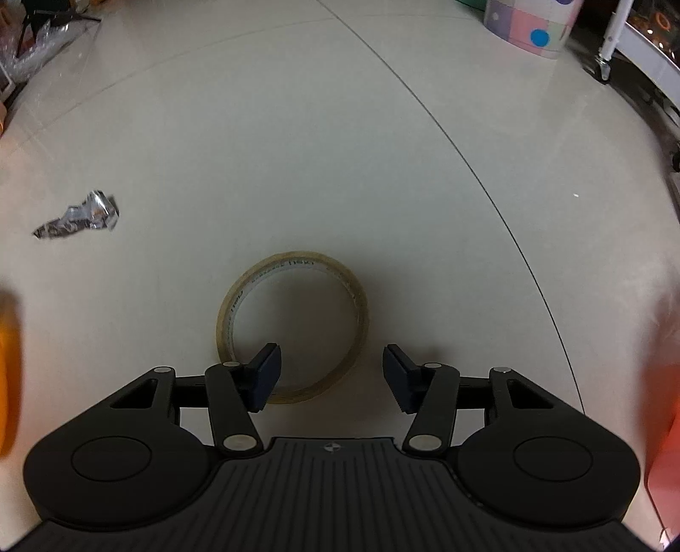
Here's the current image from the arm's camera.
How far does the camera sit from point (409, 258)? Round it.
0.18 meters
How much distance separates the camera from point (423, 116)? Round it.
0.24 meters
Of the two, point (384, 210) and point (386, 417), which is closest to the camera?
Point (386, 417)
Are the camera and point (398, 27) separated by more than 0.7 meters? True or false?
False
